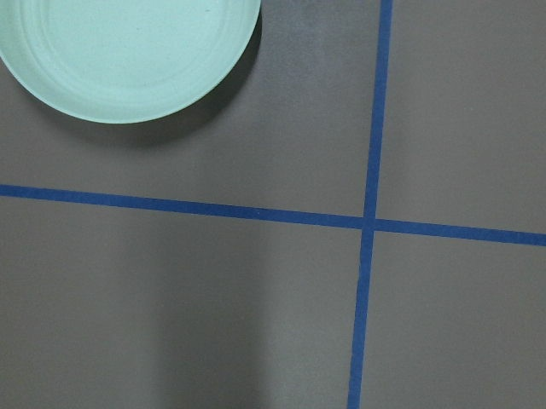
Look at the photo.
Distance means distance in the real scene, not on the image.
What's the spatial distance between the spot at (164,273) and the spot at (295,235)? Around 11.7 centimeters, point to point.
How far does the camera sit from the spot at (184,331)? 33.5 centimeters.
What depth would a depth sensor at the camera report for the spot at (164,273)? 33.6 centimeters or so.
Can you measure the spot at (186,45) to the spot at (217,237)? They're about 16.6 centimeters apart.
